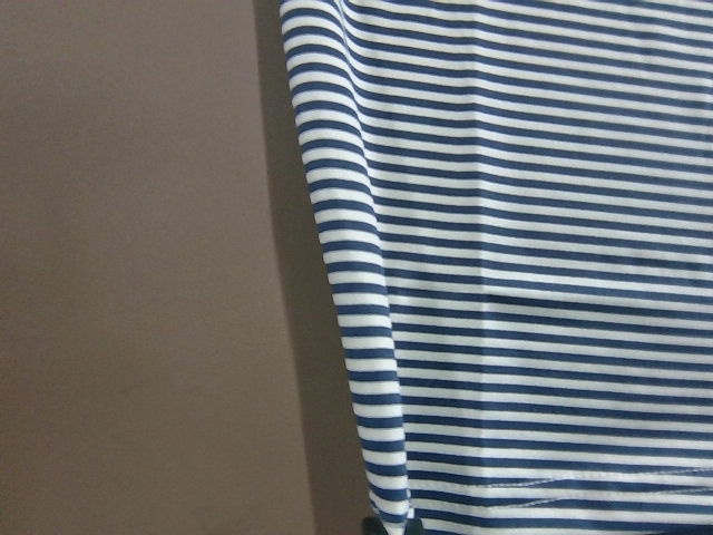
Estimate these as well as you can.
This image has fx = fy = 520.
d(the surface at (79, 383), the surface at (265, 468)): 6.9 centimeters
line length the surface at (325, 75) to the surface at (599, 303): 12.6 centimeters
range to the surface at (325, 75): 16.6 centimeters
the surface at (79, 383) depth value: 17.4 centimeters
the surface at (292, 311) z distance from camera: 18.2 centimeters
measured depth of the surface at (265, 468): 17.7 centimeters
